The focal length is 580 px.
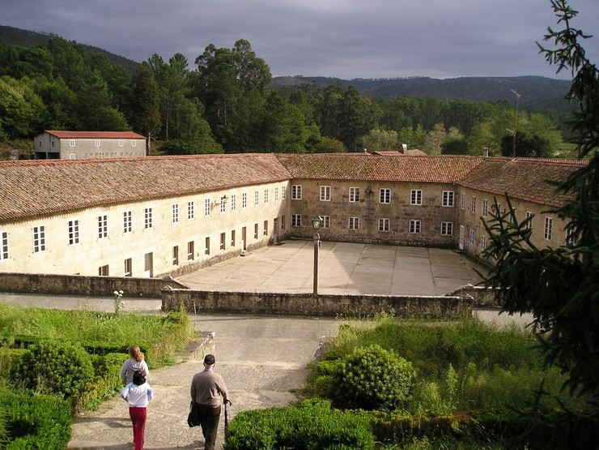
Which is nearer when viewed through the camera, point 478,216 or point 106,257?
point 106,257

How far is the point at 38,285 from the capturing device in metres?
22.2

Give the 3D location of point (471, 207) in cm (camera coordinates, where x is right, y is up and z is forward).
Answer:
(1230, 127, 4128)

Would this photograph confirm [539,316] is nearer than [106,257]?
Yes

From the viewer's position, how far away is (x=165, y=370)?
1324cm

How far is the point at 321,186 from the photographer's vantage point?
48000 mm

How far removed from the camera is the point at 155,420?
10266 millimetres

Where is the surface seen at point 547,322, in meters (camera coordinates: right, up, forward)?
(2.96, -1.16, 6.89)

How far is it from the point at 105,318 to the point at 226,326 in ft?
14.5

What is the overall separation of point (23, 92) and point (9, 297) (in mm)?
67350

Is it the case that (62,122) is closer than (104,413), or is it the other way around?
(104,413)

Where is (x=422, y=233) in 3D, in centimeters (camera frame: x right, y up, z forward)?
(979, -65, 4609)

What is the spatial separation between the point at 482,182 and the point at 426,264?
693 cm

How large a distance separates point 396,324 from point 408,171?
31.8 metres

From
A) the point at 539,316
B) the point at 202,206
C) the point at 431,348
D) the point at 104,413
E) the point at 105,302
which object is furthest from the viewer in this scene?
the point at 202,206

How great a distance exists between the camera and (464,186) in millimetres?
42250

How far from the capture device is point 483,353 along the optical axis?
13914mm

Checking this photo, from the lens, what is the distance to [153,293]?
22.4 m

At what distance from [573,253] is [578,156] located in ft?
5.13

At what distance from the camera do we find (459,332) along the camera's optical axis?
598 inches

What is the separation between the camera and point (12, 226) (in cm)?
2358

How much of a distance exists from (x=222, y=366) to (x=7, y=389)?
538cm

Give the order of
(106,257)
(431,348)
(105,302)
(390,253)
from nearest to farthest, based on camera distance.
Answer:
(431,348)
(105,302)
(106,257)
(390,253)
